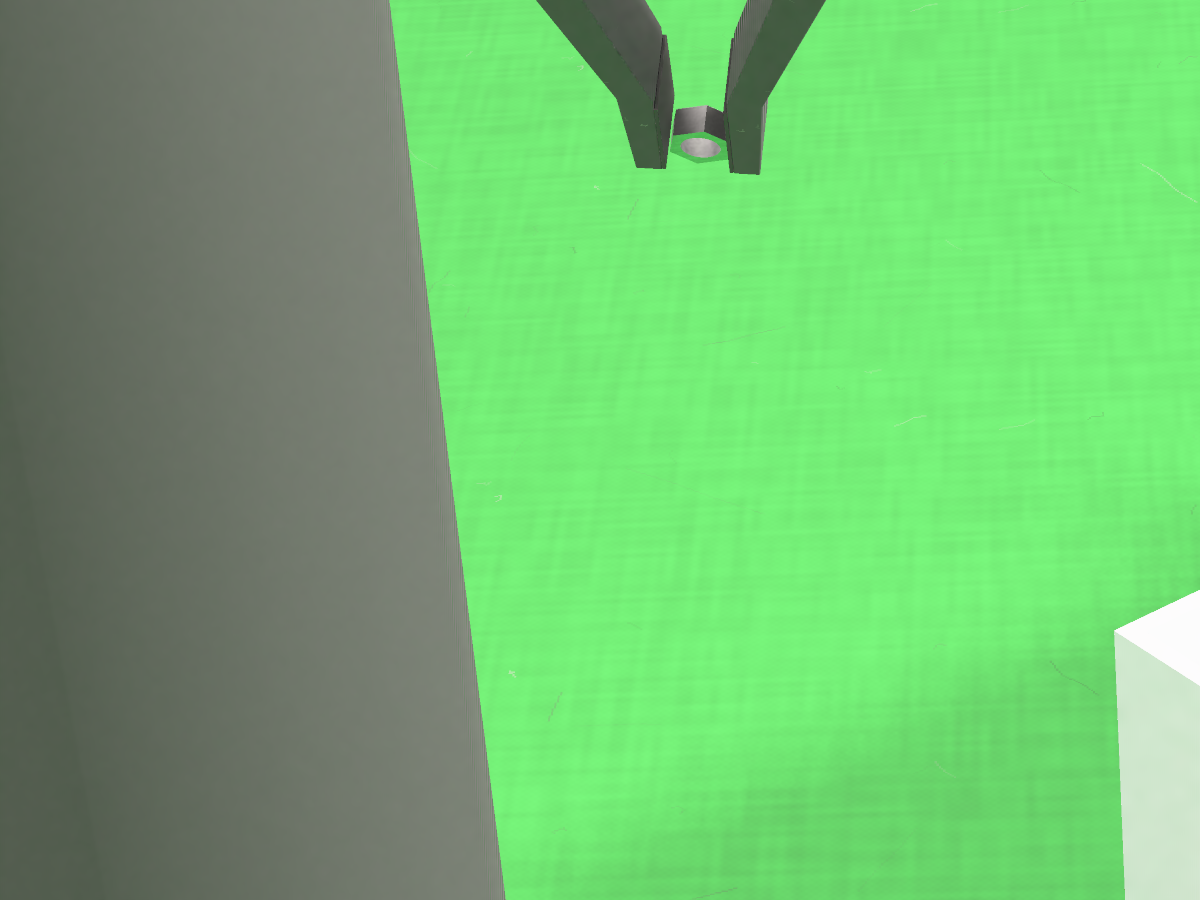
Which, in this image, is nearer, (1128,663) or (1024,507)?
(1128,663)

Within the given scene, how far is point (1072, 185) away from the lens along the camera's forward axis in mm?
1407

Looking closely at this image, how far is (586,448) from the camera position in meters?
1.289

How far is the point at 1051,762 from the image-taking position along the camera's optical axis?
112.4cm

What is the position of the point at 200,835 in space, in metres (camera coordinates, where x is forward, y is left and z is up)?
(0.370, 0.035, -0.034)

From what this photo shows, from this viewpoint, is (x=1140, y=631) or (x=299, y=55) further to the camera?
(x=1140, y=631)

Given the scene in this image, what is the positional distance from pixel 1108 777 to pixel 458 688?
745 mm

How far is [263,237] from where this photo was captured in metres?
0.349

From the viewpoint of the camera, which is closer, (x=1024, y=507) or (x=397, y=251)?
(x=397, y=251)

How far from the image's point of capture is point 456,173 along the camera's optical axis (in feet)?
4.785

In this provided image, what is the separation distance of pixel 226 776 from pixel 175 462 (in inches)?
1.25

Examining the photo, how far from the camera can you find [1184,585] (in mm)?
1192

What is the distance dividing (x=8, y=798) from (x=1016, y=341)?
97.1cm

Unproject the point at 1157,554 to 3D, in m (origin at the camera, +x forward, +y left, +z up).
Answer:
(1.207, -0.160, -0.030)

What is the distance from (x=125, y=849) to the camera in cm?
37.0

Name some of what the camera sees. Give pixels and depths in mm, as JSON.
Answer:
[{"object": "nut", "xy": [699, 134], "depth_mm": 910}]

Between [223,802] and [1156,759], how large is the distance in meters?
0.617

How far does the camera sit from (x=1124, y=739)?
973mm
